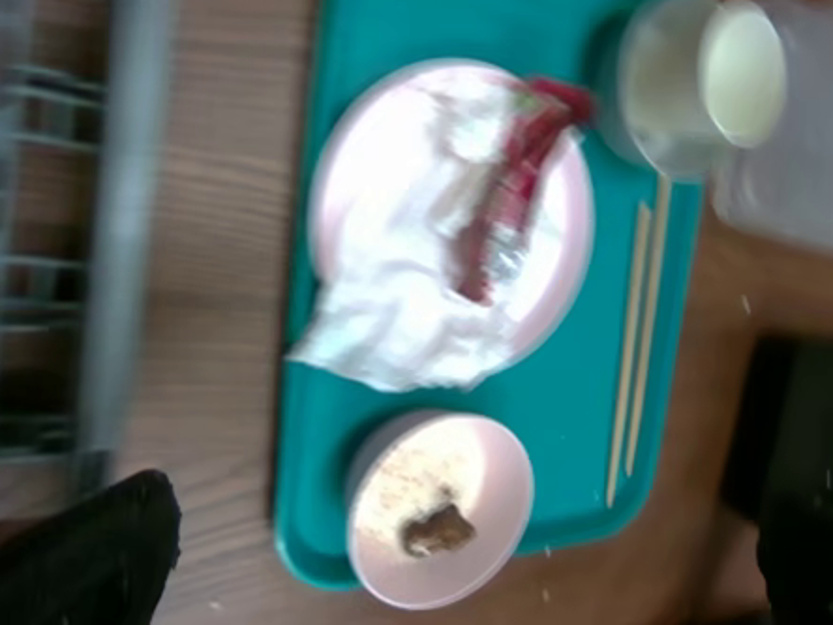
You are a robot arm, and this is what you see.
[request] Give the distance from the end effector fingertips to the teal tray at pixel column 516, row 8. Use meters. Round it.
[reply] 0.35 m
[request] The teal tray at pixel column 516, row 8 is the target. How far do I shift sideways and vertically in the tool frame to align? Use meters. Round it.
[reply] 0.03 m right, then 0.06 m up
